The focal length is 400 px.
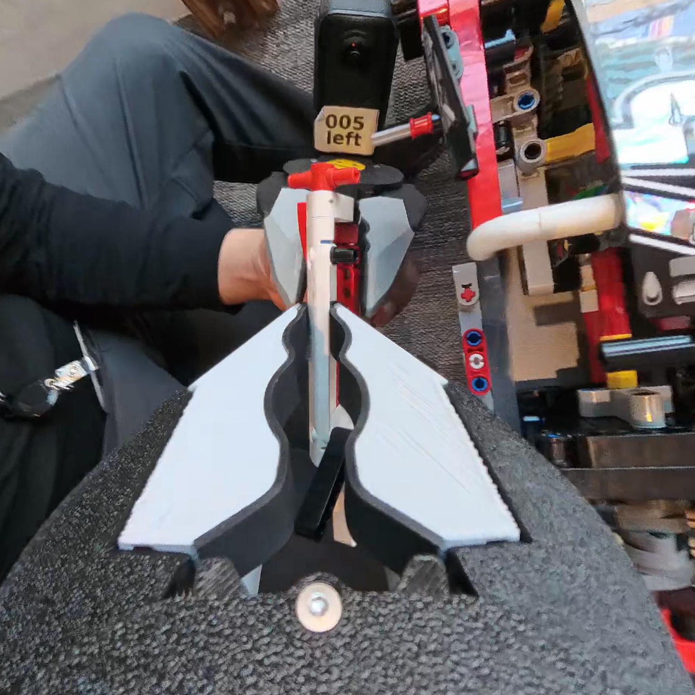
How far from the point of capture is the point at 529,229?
10.7cm

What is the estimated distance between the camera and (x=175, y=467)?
73 mm

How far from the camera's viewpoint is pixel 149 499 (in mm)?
67

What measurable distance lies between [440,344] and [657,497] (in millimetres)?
738

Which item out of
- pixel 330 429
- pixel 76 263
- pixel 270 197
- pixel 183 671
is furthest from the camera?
pixel 76 263

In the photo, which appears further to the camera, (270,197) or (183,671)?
(270,197)

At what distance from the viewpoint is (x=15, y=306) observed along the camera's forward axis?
304 mm

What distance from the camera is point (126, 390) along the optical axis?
356mm

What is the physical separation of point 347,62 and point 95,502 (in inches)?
9.52

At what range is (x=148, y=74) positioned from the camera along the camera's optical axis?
0.400m

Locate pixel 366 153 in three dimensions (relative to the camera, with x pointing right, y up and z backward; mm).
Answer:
(12, 127, -265)

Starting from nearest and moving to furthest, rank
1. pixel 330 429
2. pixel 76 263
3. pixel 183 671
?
pixel 183 671
pixel 330 429
pixel 76 263

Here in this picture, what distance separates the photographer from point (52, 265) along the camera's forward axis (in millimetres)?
317

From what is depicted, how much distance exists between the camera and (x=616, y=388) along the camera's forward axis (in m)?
0.127

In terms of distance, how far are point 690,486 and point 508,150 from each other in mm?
118

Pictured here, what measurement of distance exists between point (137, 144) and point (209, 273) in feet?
0.622

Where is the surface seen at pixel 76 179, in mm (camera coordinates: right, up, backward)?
(-276, 172, -394)

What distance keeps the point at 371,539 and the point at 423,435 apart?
0.023m

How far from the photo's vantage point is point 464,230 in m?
0.818

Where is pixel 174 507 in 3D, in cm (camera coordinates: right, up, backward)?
(-2.9, -2.7, -6.6)

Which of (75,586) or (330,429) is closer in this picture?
(75,586)

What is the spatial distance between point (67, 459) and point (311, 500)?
283mm

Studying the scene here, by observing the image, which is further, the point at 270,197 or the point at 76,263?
the point at 76,263
